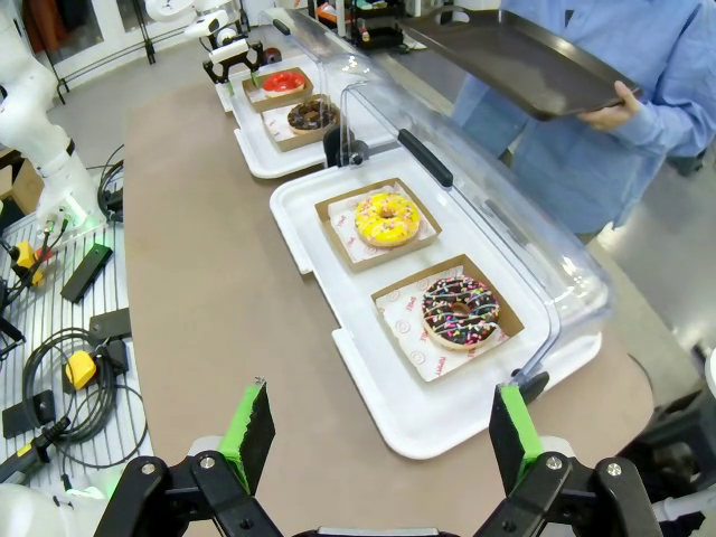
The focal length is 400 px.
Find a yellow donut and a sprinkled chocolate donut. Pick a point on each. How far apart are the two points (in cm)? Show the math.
Yellow donut: pixel (386, 217), depth: about 56.5 cm
Sprinkled chocolate donut: pixel (461, 310), depth: about 45.8 cm
Difference in the image plane: about 14.7 cm
Depth difference = 56.5 - 45.8 = 10.7 cm
Distance = sqrt(difference in the image plane^2 + depth difference^2) = sqrt(14.7^2 + 10.7^2) = 18.2 cm
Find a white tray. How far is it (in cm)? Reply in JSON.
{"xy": [423, 418], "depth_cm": 42.0}
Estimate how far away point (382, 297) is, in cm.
50.5
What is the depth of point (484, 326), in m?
0.445
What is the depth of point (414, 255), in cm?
55.1
